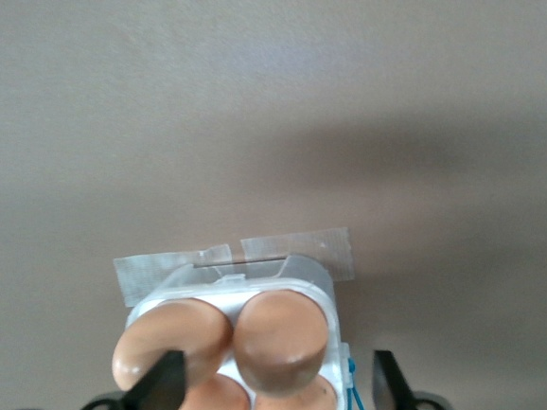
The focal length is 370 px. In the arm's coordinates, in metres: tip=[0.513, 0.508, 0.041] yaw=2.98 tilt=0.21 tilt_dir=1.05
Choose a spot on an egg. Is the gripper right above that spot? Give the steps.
Egg: pixel (280, 333)
Where the gripper would land: (281, 362)
Gap right in the picture: about 0.001 m
Gap up in the picture: about 0.019 m
Picture right, in the arm's axes = (cos(yaw), sin(yaw)) = (cos(2.98), sin(2.98)) = (-0.987, 0.161)
Picture up, in the arm's axes = (-sin(yaw), cos(yaw)) = (-0.161, -0.987)
Move = gap right * picture right + gap up * picture up = 0.001 * (-0.987, 0.161) + 0.019 * (-0.161, -0.987) = (-0.004, -0.019) m
New position = tip + move = (0.513, 0.508) + (-0.004, -0.019) = (0.509, 0.489) m
Length of the move = sqrt((-0.004)^2 + (-0.019)^2) = 0.019 m
Lined up (within 0.02 m)? 0.019 < 0.02, so yes
